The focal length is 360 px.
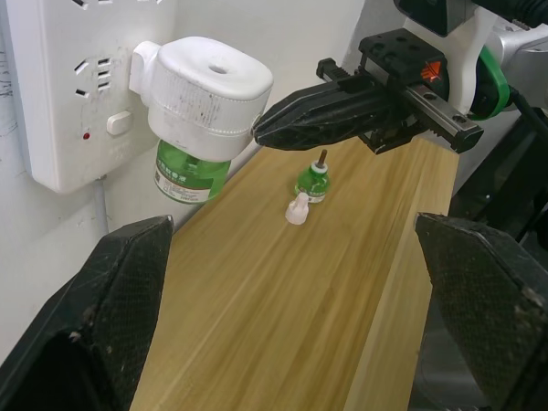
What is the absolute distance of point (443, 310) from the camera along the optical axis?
90 mm

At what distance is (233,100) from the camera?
6.41 inches

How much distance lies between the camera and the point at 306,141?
0.611 ft

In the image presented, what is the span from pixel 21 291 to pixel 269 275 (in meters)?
0.23

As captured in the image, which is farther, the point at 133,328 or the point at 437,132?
the point at 437,132

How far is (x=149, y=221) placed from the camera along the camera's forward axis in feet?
0.30

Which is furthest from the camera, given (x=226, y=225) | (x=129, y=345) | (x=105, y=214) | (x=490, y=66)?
(x=226, y=225)

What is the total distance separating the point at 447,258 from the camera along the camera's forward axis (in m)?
0.09

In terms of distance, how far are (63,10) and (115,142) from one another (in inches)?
3.21

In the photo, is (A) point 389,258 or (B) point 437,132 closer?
(B) point 437,132

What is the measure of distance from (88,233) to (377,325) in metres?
0.30

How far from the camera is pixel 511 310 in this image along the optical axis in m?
0.07

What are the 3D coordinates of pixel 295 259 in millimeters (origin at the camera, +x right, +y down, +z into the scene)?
(24, 63, 423)

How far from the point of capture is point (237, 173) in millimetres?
507

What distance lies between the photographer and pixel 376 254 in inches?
17.92

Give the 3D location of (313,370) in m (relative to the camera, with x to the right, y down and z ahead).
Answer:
(0.037, 0.154, 0.339)

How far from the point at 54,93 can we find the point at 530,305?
18.1cm

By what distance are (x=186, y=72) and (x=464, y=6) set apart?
128 mm

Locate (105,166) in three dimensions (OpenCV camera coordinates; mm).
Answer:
(-102, -23, 213)

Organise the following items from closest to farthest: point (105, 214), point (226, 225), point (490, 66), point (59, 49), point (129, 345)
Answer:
point (129, 345) < point (59, 49) < point (490, 66) < point (105, 214) < point (226, 225)

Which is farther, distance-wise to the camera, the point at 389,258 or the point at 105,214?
the point at 389,258

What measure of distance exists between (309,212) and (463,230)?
0.40 metres

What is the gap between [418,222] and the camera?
10.7 cm
